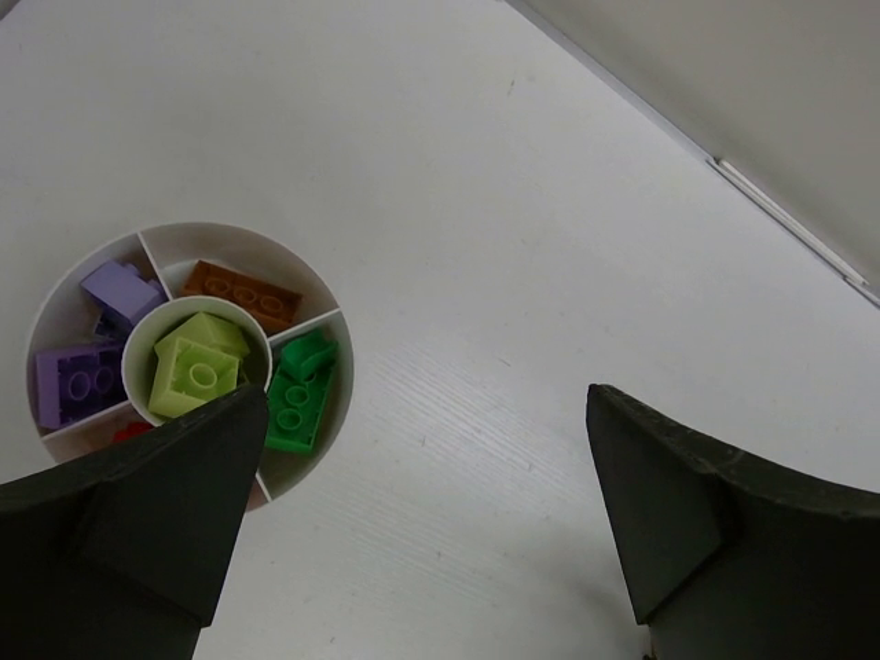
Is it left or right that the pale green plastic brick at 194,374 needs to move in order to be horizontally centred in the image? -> Right
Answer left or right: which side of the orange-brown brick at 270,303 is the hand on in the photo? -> Right
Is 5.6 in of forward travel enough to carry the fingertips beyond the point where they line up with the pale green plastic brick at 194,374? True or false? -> True
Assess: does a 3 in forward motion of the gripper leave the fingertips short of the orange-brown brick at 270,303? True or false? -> True
